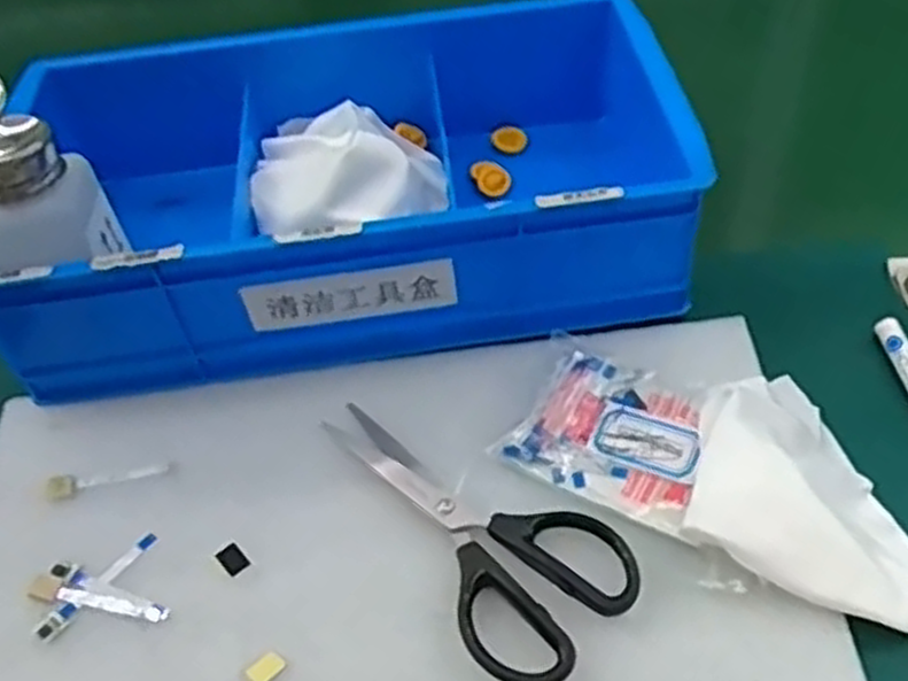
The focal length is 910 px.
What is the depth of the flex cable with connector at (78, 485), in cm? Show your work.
Edge pixels: (43, 491), (173, 465)
Physical span ≈ 6.2 cm
Span in the image = √((173 − 43)² + (491 − 465)²) = 133 px
Depth = focal length × physical span / span in the image = 910 × 6.2 / 133 = 42.4 cm
